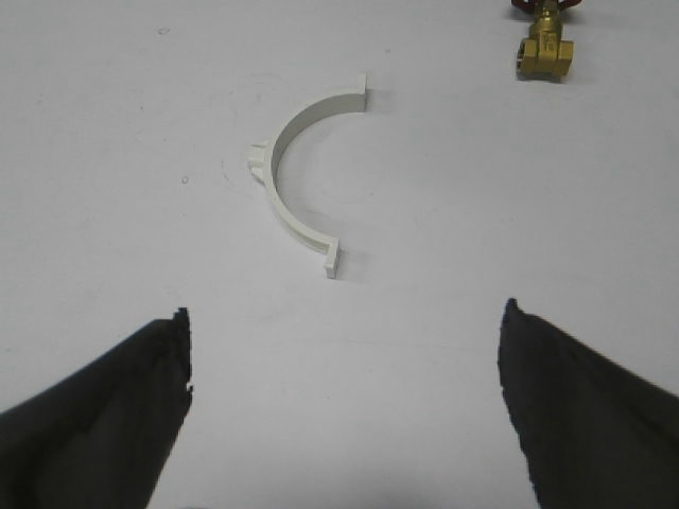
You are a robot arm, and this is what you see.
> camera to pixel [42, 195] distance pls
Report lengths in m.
around 0.372 meters
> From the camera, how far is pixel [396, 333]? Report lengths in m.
around 0.321 meters
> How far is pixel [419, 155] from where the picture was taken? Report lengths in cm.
around 37.1 centimeters
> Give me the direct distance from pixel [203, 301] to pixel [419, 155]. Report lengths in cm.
around 17.9 centimeters
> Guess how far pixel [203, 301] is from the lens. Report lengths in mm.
around 336 millimeters
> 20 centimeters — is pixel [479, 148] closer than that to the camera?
no
